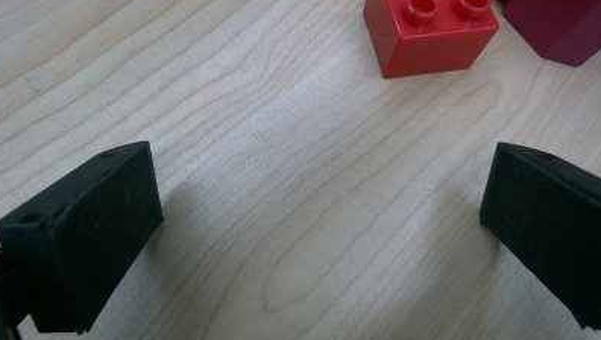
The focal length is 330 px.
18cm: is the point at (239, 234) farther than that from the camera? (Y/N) N
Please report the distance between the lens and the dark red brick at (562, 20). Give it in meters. Around 0.11m
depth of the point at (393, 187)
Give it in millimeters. Around 100mm
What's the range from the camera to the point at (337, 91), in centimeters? Around 11cm
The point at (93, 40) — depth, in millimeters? Around 119mm
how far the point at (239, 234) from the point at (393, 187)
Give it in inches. Around 2in
